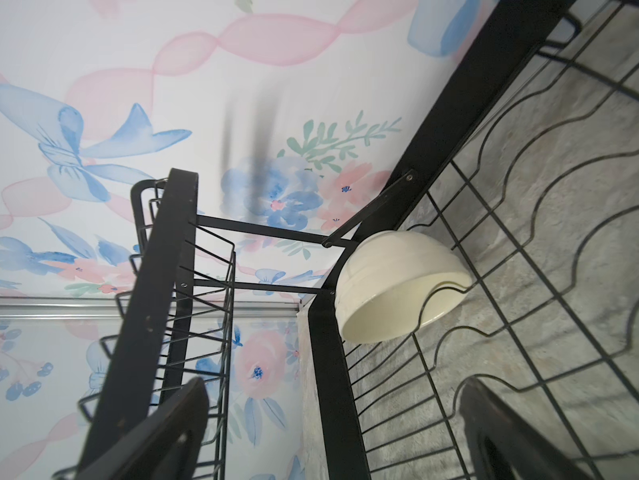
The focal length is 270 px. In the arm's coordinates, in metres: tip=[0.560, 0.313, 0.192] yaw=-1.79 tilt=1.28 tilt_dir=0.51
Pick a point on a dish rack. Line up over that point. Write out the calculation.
Dish rack: pixel (155, 349)
Spot straight below the gripper: (597, 375)
Error right in the picture ≈ -0.056 m
Error up in the picture ≈ 0.012 m
Picture right, in the arm's axes = (cos(yaw), sin(yaw)) = (cos(-1.79), sin(-1.79)) = (-0.217, -0.976)
Picture up, in the arm's axes = (-sin(yaw), cos(yaw)) = (0.976, -0.217)
Move = error right × picture right + error up × picture up = -0.056 × (-0.217, -0.976) + 0.012 × (0.976, -0.217) = (0.024, 0.052) m
New position = tip + move = (0.560, 0.313) + (0.024, 0.052) = (0.584, 0.365) m
Distance to move = √(0.024² + 0.052²) = 0.057 m
Lined up before the move (within 0.02 m)? 0.057 ≥ 0.02, so no
